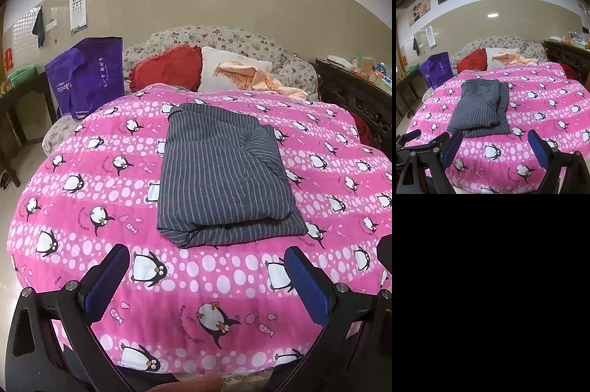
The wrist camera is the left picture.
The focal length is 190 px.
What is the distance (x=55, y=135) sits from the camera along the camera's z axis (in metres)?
0.586

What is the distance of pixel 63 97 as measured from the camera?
0.577 m

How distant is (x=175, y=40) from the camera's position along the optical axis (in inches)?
31.80

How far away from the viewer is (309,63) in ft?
3.237

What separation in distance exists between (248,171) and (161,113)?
1.040ft

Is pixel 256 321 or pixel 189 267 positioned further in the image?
pixel 189 267

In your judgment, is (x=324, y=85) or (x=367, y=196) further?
(x=324, y=85)

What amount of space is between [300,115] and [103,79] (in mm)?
766

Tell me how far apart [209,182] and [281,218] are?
4.58 inches

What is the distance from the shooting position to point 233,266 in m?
0.239

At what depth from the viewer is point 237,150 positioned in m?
0.326

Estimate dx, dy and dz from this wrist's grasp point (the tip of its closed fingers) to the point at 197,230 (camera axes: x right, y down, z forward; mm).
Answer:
(-5, 13, 124)

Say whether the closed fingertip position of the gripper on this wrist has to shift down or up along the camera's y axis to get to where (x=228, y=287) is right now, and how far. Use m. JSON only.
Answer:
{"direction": "down", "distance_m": 0.083}

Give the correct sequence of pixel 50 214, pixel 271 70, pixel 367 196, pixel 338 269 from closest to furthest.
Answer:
1. pixel 338 269
2. pixel 50 214
3. pixel 367 196
4. pixel 271 70

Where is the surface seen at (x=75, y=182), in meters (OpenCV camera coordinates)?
(-0.252, -0.028, 0.330)

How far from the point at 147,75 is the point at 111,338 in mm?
1055

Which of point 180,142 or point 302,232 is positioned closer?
point 302,232

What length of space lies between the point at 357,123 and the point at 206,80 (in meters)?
0.778

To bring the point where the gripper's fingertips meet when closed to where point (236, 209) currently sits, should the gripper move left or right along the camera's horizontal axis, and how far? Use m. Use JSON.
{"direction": "right", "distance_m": 0.045}

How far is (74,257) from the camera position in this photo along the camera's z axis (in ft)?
0.770

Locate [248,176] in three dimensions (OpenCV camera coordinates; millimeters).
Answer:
(77, -29, 264)

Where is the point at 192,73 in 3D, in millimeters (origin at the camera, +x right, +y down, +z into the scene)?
(-28, -651, 836)

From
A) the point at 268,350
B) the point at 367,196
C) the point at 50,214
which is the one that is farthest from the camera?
the point at 367,196

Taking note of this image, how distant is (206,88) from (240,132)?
61.7 centimetres

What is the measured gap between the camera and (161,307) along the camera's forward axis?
0.204 m

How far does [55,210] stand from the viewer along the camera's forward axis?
280mm

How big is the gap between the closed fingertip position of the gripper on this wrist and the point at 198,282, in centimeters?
12.3
